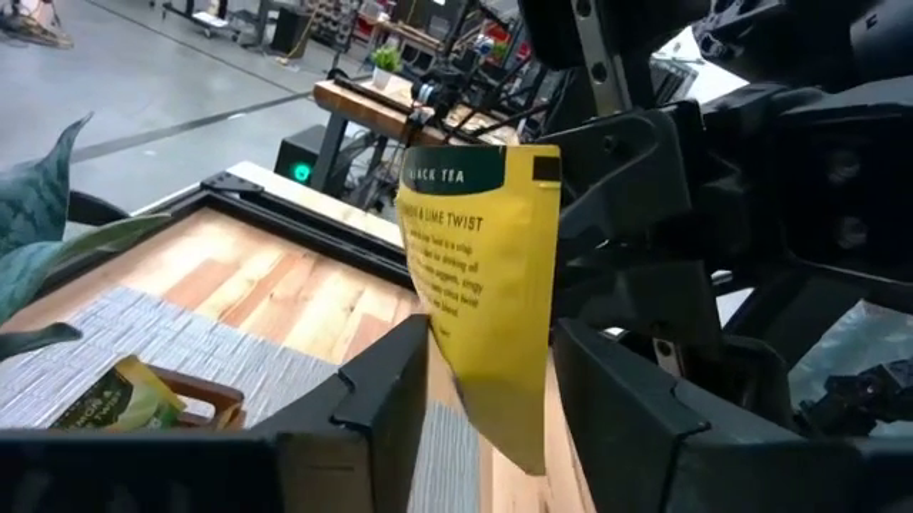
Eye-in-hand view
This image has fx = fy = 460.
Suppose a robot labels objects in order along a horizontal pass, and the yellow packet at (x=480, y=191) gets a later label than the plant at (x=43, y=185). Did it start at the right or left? left
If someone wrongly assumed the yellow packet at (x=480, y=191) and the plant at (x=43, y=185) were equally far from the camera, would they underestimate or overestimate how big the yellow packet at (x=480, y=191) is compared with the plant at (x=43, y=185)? overestimate
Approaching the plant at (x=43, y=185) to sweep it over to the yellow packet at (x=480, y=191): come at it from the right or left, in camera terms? left
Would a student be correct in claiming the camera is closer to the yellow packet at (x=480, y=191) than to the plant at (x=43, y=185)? yes
